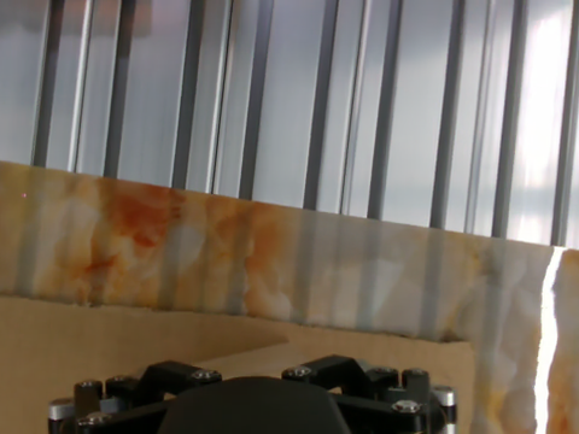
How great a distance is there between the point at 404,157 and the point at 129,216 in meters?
0.173

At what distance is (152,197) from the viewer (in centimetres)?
31.8

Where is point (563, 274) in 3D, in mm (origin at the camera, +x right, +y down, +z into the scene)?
(176, 37, 362)

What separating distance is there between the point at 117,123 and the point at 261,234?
107 millimetres

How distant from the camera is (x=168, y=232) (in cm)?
31.9

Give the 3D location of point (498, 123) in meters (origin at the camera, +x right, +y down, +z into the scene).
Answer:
(0.133, -0.059, 0.357)

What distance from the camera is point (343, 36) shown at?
1.118 feet

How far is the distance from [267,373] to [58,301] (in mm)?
128

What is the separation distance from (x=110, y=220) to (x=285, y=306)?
0.381 ft

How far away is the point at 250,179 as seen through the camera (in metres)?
0.329

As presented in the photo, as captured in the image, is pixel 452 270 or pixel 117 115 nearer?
pixel 117 115

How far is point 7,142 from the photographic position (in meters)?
0.305

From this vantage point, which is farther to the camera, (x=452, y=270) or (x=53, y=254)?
(x=452, y=270)

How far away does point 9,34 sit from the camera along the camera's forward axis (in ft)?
1.008

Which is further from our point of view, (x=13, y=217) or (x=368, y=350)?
(x=368, y=350)

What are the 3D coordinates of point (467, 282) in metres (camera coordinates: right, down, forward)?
(0.112, 0.041, 0.350)

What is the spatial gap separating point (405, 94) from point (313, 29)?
7.0cm

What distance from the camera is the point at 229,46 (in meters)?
0.329

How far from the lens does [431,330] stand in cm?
34.5

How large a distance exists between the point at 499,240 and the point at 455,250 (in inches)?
1.19

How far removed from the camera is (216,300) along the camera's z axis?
32.3cm
